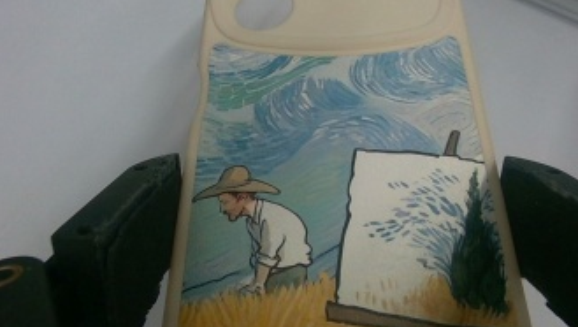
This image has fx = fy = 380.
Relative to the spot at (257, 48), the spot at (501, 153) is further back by 0.056 metres.
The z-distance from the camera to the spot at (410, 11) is 0.101 metres.
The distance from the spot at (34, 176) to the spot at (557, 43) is 0.239 metres.
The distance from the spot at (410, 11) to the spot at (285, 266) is 0.075 metres.
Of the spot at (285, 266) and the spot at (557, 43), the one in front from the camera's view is the spot at (285, 266).
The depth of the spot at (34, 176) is 0.150 metres.
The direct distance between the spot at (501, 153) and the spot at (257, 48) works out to 0.115 metres.
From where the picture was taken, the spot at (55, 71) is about 0.169 metres away.
